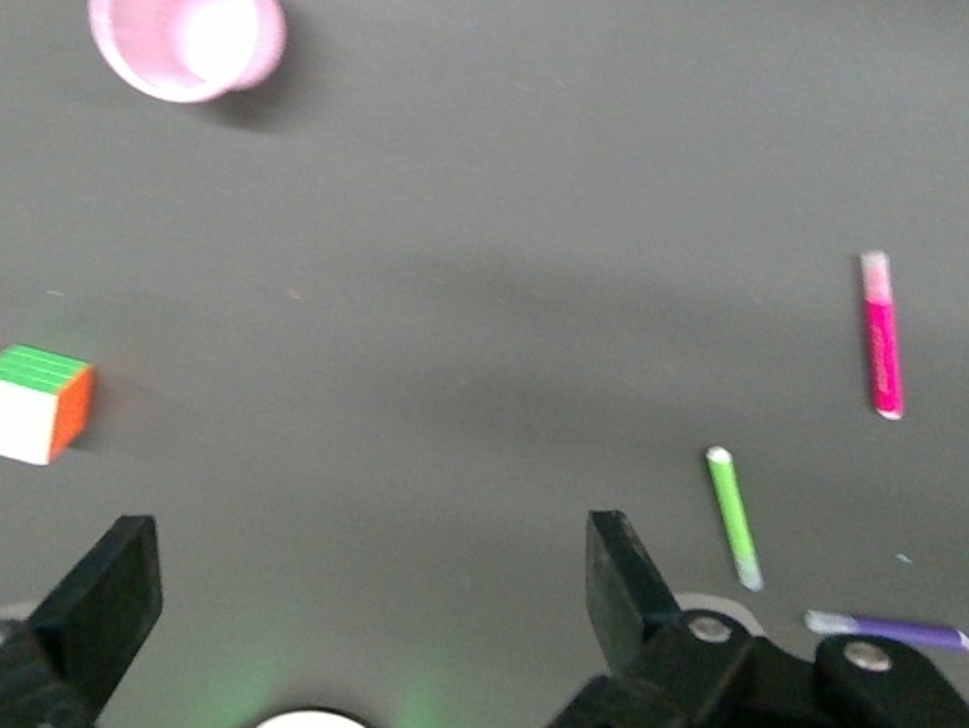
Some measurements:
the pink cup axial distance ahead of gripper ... 14.0 inches
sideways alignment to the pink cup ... Left: 6.0 inches
